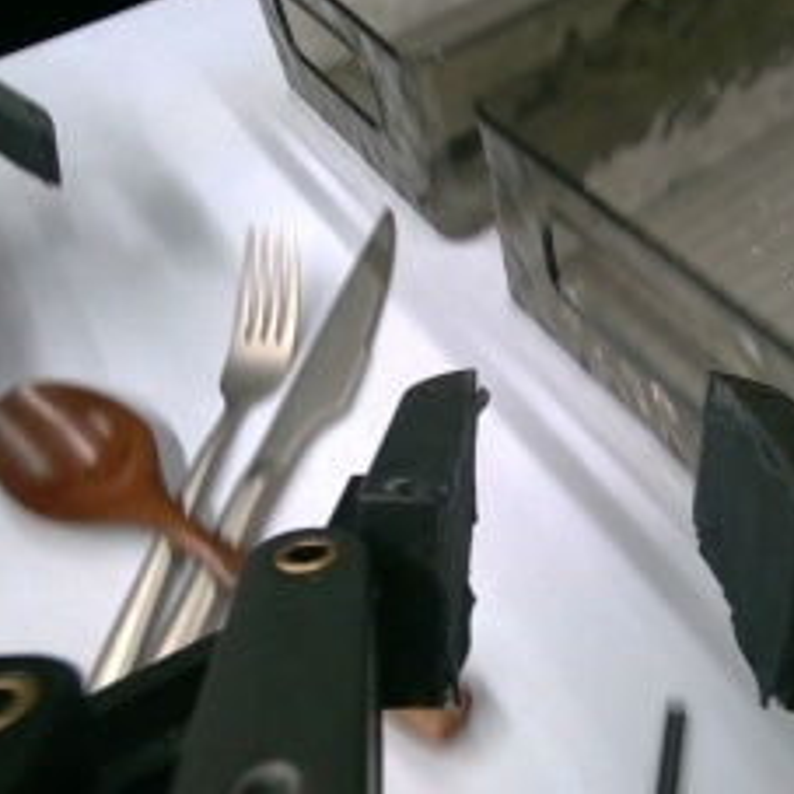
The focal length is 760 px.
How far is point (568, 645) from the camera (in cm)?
19.1
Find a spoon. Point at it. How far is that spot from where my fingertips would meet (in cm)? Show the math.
Where the fingertips would meet: pixel (573, 418), depth ≈ 11.2 cm
Spoon: pixel (68, 442), depth ≈ 22.5 cm
Ahead = object depth - fingertip depth = 22.5 - 11.2 = 11.3 cm
Right of the fingertips ≈ -14.1 cm
Down from the fingertips ≈ 1.4 cm
Straight-line distance = √(ahead² + right² + down²) = √(11.3² + (-14.1)² + 1.4²) = 18.1 cm
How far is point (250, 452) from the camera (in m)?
0.238
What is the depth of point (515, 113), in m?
0.220
